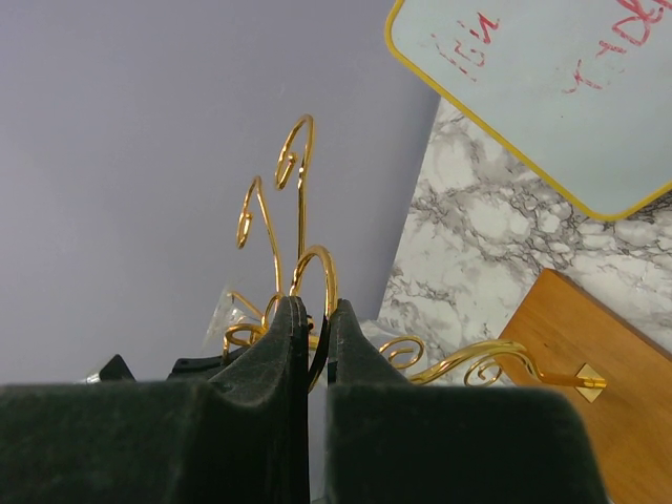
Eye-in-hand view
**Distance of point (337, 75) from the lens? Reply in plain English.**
Close to 68 centimeters.

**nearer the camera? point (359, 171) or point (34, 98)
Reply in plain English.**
It's point (34, 98).

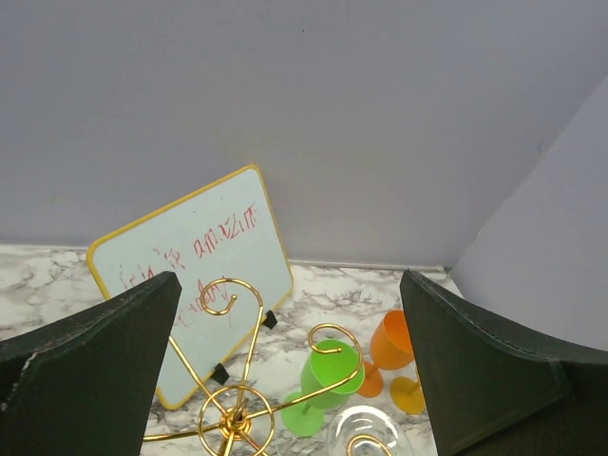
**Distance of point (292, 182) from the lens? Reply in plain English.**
Close to 75 centimeters.

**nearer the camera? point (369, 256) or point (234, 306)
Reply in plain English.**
It's point (234, 306).

